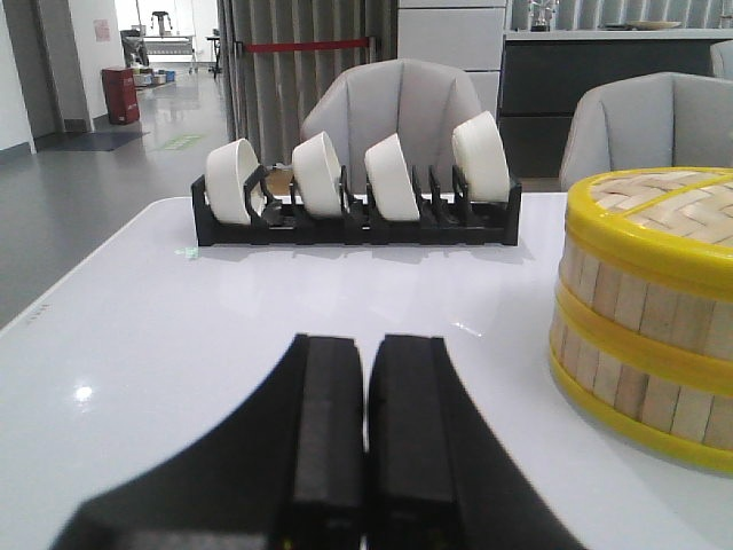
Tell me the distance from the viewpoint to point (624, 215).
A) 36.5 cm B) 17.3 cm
A)
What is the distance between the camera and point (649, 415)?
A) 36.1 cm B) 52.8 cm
A)
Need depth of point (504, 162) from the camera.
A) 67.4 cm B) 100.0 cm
A)
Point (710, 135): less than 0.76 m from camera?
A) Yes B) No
B)
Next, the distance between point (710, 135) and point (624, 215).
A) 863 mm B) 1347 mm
A)
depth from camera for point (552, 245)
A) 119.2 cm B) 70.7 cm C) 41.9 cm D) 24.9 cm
B)
